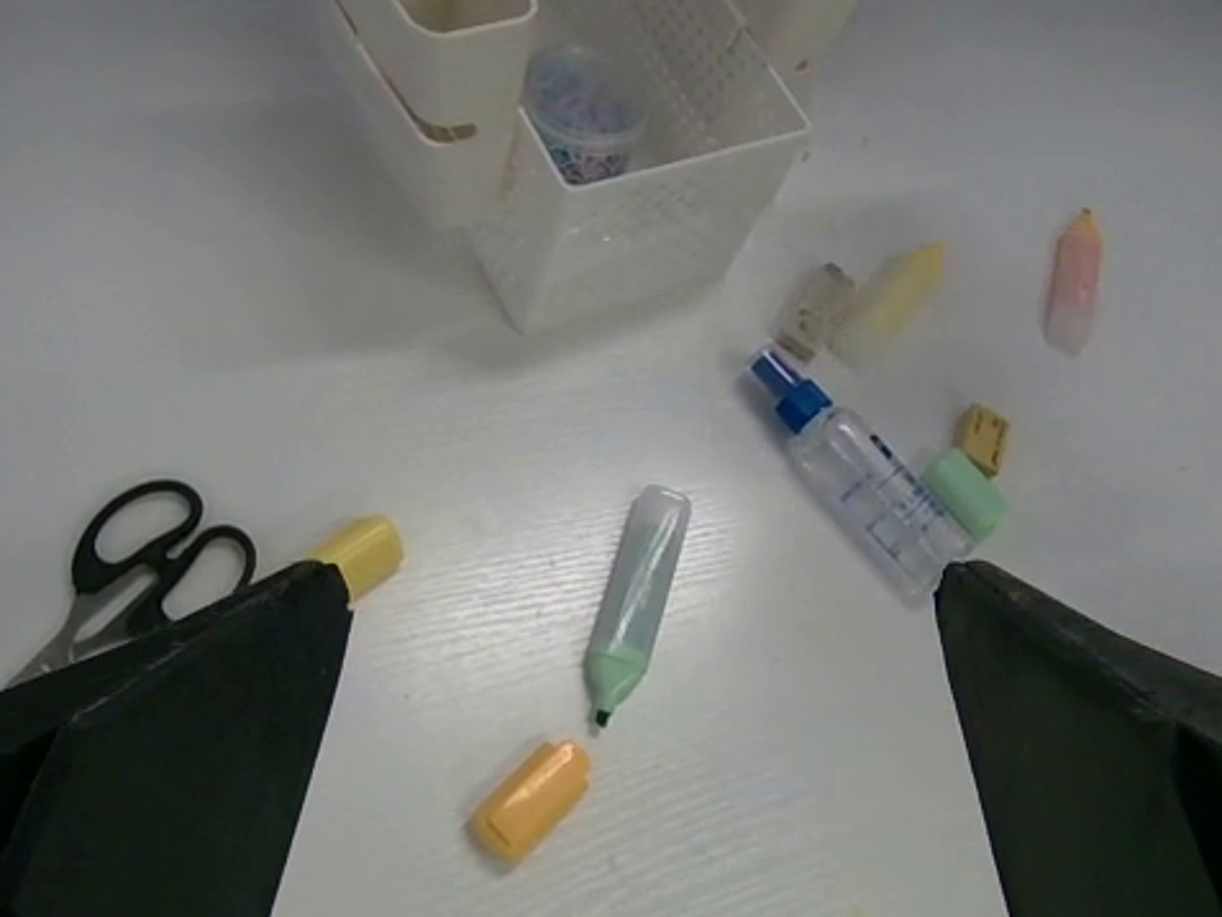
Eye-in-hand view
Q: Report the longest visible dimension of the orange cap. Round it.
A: Somewhere around 5 centimetres.
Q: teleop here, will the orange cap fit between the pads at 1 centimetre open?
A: No.
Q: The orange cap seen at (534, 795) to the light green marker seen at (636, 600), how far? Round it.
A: I get 9 centimetres.
